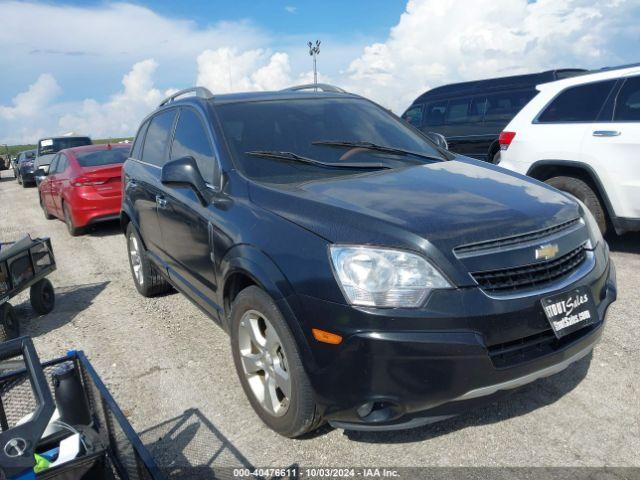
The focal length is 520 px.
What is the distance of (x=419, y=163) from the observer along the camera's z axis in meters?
3.42

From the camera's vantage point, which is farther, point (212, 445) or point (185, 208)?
point (185, 208)

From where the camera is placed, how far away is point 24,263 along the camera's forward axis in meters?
4.59

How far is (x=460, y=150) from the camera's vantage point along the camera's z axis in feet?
31.7

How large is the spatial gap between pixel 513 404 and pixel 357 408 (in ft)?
3.77

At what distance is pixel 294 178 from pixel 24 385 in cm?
166

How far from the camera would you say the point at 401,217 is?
7.73ft

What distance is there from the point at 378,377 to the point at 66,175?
8190 mm

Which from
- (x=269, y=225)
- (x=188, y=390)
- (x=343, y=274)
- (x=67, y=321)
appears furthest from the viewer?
(x=67, y=321)

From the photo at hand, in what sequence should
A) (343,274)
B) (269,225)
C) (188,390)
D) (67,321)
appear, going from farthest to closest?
(67,321) → (188,390) → (269,225) → (343,274)

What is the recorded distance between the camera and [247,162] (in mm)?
3115

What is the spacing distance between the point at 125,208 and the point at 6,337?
1.59 metres

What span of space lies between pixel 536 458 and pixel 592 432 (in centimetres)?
39

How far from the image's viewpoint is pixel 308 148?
3342 millimetres

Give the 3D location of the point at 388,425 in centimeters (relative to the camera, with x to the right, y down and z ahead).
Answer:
(29, 79, 224)

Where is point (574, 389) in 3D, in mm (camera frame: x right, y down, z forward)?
(1467, 862, 3023)

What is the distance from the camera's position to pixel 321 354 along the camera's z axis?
2.25 m

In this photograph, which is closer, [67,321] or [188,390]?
[188,390]

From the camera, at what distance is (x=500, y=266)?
2.23 metres

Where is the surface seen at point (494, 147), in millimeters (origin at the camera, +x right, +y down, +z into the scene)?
(2740, -1452, 8234)

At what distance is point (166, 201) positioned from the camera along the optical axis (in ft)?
12.8

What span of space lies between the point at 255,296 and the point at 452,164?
1.66 meters

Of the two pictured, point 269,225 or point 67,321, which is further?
point 67,321
